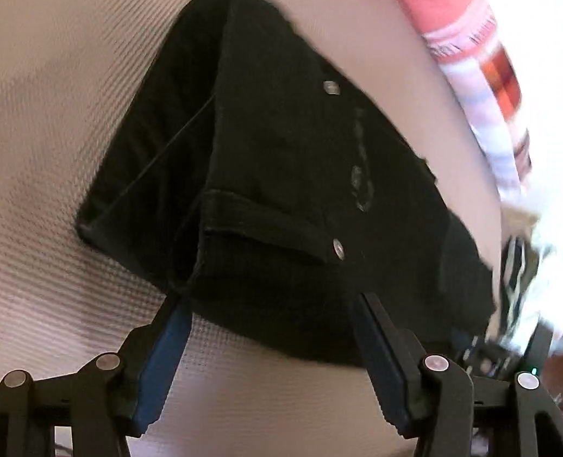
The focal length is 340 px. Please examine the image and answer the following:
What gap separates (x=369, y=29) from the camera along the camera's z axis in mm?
354

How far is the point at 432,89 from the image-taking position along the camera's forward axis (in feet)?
1.629

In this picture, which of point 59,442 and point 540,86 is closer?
point 59,442

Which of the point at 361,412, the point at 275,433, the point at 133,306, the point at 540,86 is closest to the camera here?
the point at 133,306

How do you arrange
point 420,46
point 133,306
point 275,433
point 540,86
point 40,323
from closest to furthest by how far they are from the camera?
point 40,323
point 133,306
point 275,433
point 420,46
point 540,86

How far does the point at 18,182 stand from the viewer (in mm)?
115

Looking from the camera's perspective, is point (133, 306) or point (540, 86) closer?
point (133, 306)

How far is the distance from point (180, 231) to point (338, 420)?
0.227 metres

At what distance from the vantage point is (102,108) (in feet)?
0.473

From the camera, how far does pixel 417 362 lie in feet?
0.263

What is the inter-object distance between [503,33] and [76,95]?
719mm

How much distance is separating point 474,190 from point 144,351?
72.7 centimetres

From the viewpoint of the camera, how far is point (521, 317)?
109.5cm

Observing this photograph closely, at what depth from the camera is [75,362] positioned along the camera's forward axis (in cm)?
12.9

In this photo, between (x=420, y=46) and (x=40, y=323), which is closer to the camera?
(x=40, y=323)

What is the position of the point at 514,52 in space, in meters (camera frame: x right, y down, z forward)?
(0.510, -0.368, 0.519)

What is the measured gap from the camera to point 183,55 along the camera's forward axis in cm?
16.9

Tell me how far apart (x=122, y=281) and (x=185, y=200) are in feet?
0.171

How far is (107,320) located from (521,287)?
4.395 feet

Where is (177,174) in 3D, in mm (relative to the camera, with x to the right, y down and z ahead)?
(-52, -26, 159)

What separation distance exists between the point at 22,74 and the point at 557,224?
1.619 meters

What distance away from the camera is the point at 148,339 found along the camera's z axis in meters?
0.084

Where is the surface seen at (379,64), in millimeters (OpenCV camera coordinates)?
(120, -195, 358)
